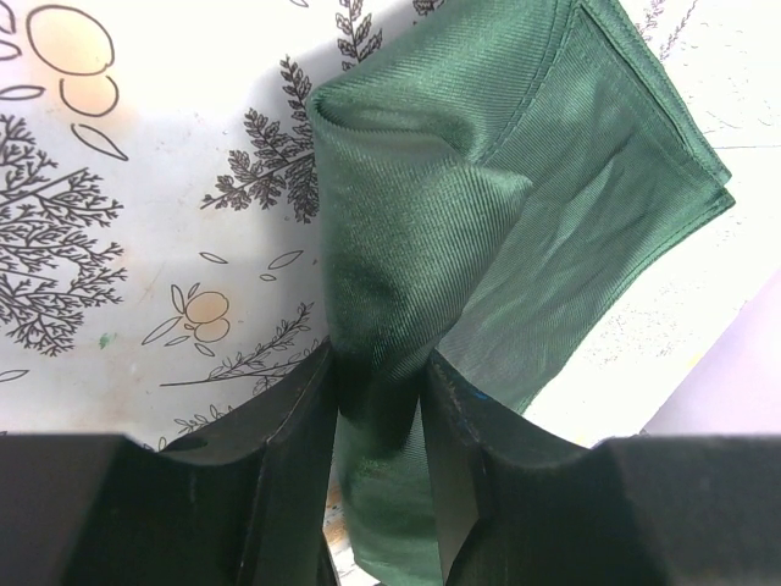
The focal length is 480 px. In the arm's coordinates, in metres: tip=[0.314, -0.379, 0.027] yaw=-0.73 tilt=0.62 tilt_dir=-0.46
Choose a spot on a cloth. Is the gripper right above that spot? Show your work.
Cloth: pixel (514, 158)
Going straight down, the gripper lands at: (376, 355)
Gap right in the image ≈ 0.050 m
Gap up in the image ≈ 0.051 m
Image right, in the arm's axes = (cos(yaw), sin(yaw)) = (cos(-0.73), sin(-0.73)) = (0.745, -0.667)
Image up, in the arm's axes = (-sin(yaw), cos(yaw)) = (0.667, 0.745)
Move = gap right × image right + gap up × image up = 0.050 × (0.745, -0.667) + 0.051 × (0.667, 0.745) = (0.071, 0.005) m
New position = tip + move = (0.314, -0.379) + (0.071, 0.005) = (0.385, -0.374) m
Distance to move = √(0.071² + 0.005²) = 0.071 m
Lined up (within 0.02 m)? 0.071 ≥ 0.02, so no
